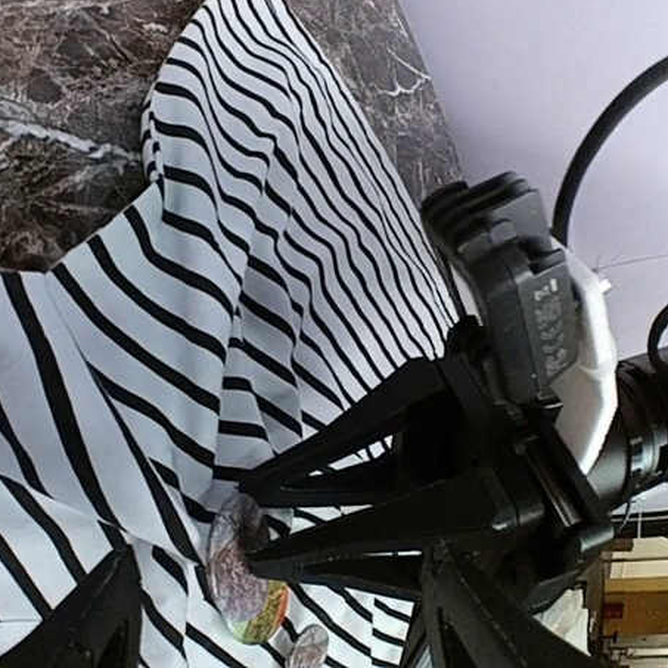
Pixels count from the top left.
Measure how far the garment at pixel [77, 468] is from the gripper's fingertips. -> about 7.3 centimetres
